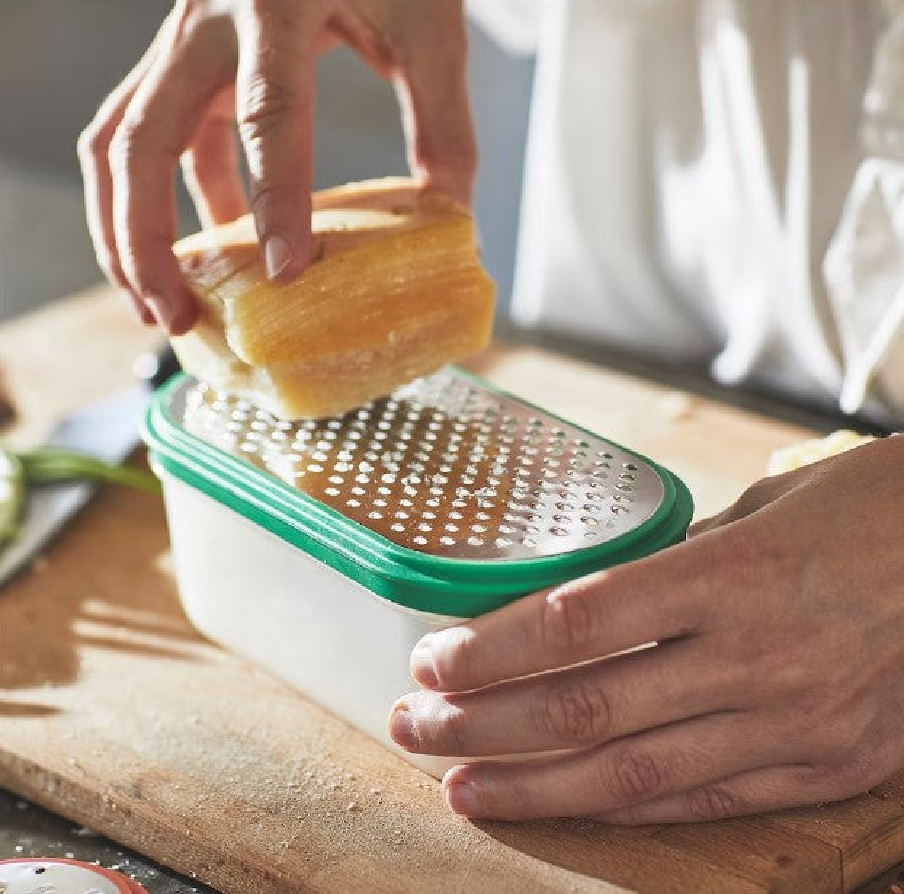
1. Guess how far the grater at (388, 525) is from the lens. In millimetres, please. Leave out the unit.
533
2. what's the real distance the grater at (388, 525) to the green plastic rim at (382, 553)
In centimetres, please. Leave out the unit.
1.4
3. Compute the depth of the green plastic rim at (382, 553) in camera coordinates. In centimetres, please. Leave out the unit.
51.9
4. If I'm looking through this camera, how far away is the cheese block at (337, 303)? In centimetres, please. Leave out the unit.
56.5
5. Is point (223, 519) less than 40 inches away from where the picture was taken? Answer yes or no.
yes
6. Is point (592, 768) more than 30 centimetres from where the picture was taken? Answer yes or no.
yes
